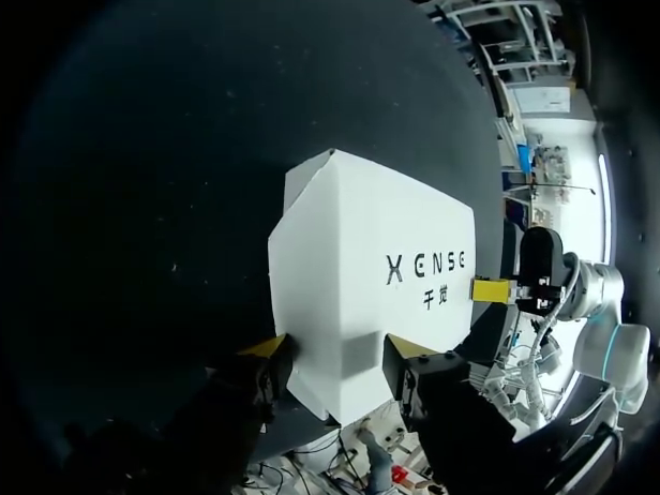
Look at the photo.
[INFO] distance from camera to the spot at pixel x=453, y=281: 0.178 m
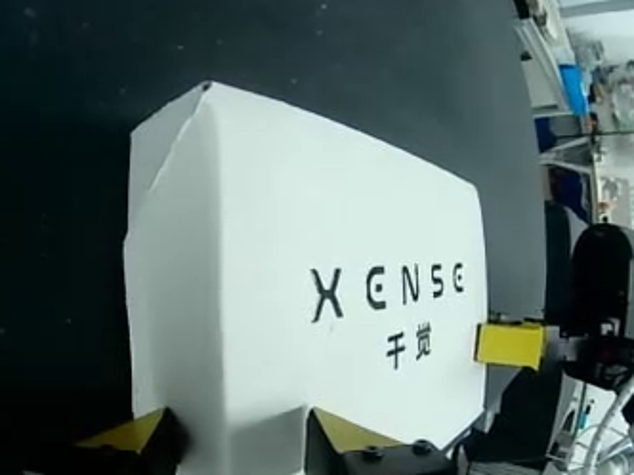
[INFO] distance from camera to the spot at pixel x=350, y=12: 0.220 m
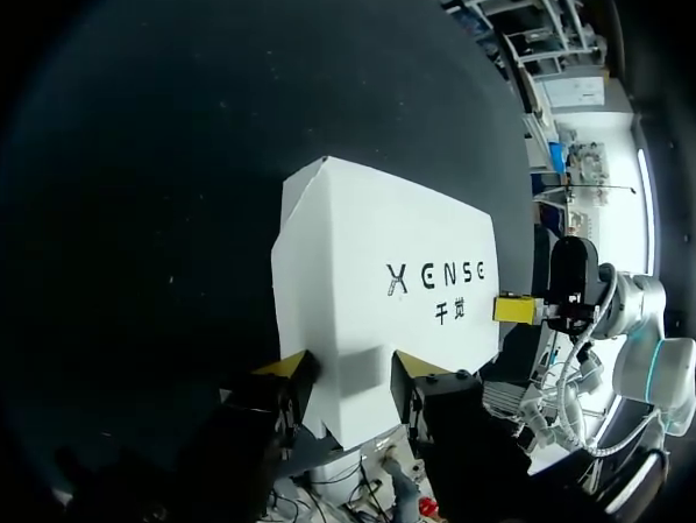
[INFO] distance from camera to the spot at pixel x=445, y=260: 0.155 m
